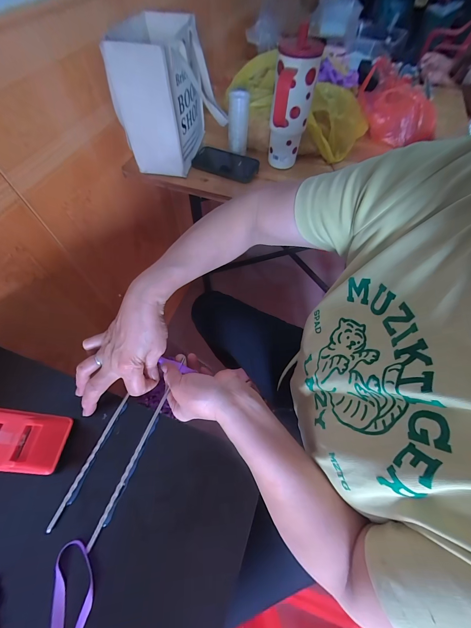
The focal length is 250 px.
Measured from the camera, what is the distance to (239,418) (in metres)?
0.269

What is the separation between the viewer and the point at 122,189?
618 millimetres

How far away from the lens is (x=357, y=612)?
0.211 metres

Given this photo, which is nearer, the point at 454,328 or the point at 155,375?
the point at 454,328

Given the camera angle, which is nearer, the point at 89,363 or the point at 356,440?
the point at 356,440

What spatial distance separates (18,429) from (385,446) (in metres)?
0.344

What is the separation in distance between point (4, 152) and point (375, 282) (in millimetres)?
569

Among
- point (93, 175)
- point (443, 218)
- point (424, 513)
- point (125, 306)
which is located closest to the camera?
point (424, 513)

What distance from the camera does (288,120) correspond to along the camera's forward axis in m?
0.540

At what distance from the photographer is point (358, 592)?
214 mm

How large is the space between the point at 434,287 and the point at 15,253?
619 mm

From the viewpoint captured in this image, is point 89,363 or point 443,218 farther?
point 89,363

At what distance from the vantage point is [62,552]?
25.4 centimetres

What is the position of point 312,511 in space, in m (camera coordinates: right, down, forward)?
(0.075, 0.192, 0.241)

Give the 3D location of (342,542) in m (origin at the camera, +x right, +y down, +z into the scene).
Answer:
(0.099, 0.211, 0.229)

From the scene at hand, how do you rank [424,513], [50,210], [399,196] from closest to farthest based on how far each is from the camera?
[424,513] < [399,196] < [50,210]

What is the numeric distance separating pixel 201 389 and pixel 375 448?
0.563 feet

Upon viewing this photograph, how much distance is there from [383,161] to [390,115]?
0.643 m

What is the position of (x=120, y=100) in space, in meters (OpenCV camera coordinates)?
(-0.223, -0.412, 0.478)

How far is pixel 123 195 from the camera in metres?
0.622

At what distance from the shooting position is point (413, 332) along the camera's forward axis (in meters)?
0.196

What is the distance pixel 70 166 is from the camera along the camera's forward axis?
1.660ft

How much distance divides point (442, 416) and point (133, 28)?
919mm
